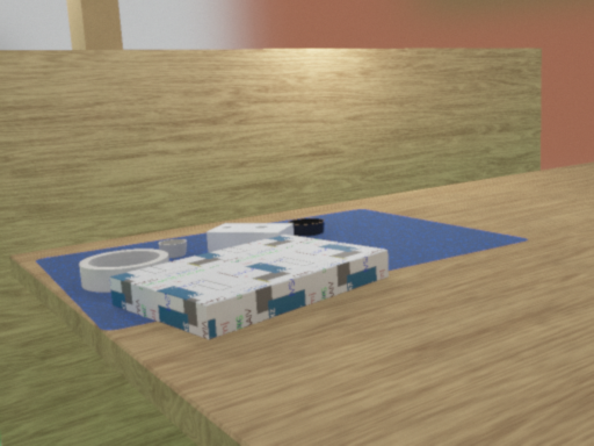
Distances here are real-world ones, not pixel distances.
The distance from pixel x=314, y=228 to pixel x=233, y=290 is 36.5 cm.
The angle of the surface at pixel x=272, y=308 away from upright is 0 degrees.
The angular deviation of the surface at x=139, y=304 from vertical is 0 degrees.
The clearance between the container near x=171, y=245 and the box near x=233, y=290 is 11.9 cm.
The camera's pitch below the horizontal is 10 degrees.
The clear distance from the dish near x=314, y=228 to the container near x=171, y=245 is 15.2 cm.
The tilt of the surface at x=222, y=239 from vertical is 0 degrees.
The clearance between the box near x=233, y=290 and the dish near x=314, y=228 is 12.5 cm.
